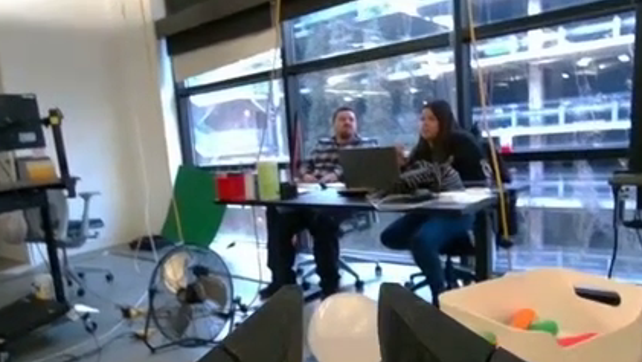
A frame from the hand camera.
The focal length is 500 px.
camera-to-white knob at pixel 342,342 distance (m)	0.3
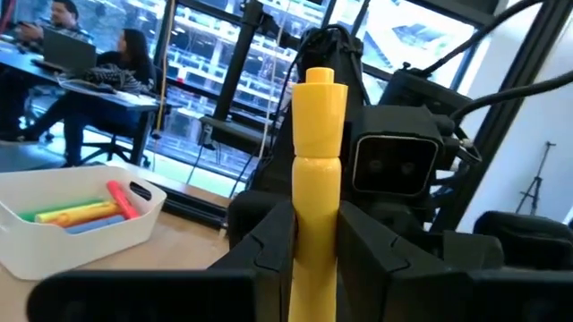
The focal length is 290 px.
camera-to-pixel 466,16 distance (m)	3.0
